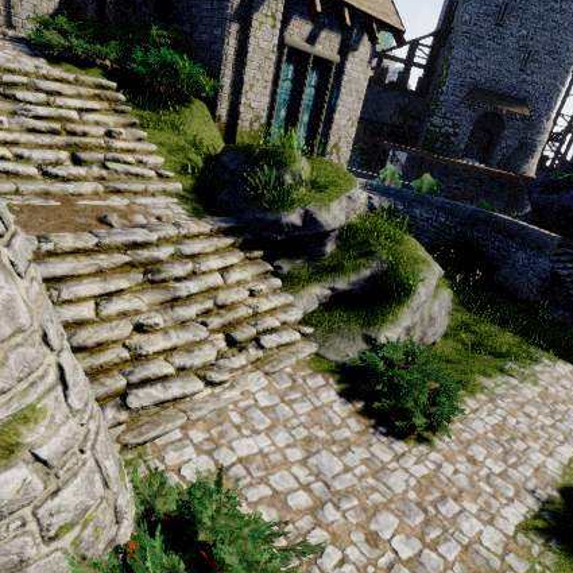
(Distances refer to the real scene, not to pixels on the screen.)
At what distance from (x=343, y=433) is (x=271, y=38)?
10710mm

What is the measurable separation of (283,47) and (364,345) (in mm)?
9231

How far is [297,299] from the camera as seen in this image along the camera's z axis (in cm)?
862

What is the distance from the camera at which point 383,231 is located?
1095 centimetres

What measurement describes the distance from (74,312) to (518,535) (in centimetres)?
661

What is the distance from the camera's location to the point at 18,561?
2.64 metres

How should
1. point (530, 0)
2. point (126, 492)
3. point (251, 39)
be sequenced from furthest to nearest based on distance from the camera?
point (530, 0), point (251, 39), point (126, 492)

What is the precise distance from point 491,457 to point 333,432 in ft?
9.36

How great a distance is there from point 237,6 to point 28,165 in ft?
23.3

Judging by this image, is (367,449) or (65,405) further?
(367,449)

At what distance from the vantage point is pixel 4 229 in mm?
2605

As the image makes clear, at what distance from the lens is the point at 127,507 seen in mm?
3658

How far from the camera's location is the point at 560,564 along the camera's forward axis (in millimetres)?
5193

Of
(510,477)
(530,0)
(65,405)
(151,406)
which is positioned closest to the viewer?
(65,405)

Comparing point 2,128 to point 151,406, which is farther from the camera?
point 2,128

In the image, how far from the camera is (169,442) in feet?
17.8

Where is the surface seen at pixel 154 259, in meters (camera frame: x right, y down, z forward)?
(-2.10, -0.40, 7.03)

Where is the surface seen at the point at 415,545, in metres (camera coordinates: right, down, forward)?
(1.57, 3.14, 4.95)

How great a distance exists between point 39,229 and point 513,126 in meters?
40.1

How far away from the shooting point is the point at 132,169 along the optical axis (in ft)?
28.7

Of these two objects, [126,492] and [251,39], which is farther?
[251,39]

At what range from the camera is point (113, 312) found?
6.08 meters

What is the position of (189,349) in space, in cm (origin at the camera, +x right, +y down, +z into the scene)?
(-145, 98, 649)
